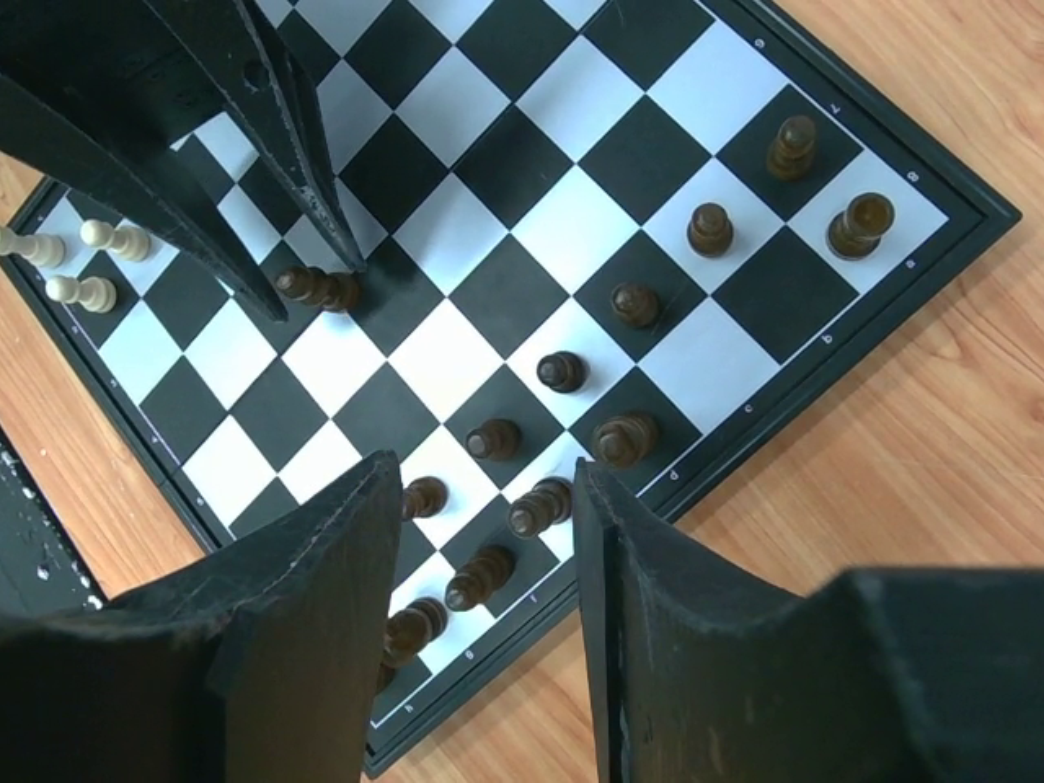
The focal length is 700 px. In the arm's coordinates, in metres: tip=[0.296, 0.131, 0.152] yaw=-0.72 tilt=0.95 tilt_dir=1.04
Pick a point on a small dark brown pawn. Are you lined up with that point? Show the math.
Small dark brown pawn: pixel (540, 509)
Spot straight below the gripper: (585, 447)
Offset right in the image ~ -0.009 m
Offset up in the image ~ -0.020 m
Image right, in the arm's axes = (cos(yaw), sin(yaw)) = (cos(-0.72), sin(-0.72)) = (0.752, -0.659)
Image up, in the arm's axes = (-sin(yaw), cos(yaw)) = (0.659, 0.752)
Move = offset right * image right + offset up * image up = -0.009 * (0.752, -0.659) + (-0.020) * (0.659, 0.752) = (-0.020, -0.009) m
New position = tip + move = (0.296, 0.131) + (-0.020, -0.009) = (0.276, 0.122) m
Distance to move = sqrt((-0.020)**2 + (-0.009)**2) = 0.022 m
Lined up (within 0.02 m)? 0.022 >= 0.02, so no
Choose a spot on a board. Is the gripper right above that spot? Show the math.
Board: pixel (545, 123)
Spot straight below the gripper: (585, 447)
Offset right in the image ~ -0.010 m
Offset up in the image ~ 0.125 m
Image right, in the arm's axes = (cos(yaw), sin(yaw)) = (cos(-0.72), sin(-0.72)) = (0.752, -0.659)
Image up, in the arm's axes = (-sin(yaw), cos(yaw)) = (0.659, 0.752)
Move = offset right * image right + offset up * image up = -0.010 * (0.752, -0.659) + 0.125 * (0.659, 0.752) = (0.075, 0.101) m
New position = tip + move = (0.296, 0.131) + (0.075, 0.101) = (0.371, 0.232) m
Distance to move = sqrt(0.075**2 + 0.101**2) = 0.126 m
Lined up (within 0.02 m)? 0.126 >= 0.02, so no
